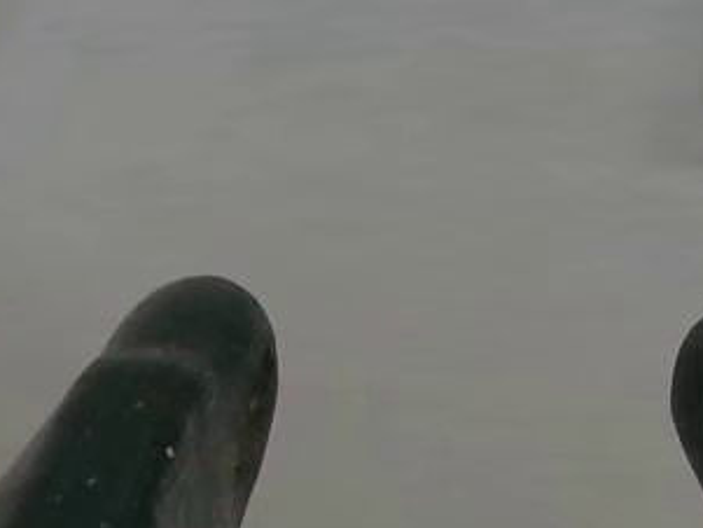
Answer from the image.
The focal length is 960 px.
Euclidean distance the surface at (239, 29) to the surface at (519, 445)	16.5 cm.
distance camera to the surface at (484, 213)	28.6 cm.
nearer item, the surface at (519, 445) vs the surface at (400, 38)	The surface at (400, 38).
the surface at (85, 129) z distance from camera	29.0 cm.
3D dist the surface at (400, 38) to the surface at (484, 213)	5.9 cm.
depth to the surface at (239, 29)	27.0 cm.
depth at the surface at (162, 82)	28.0 cm.
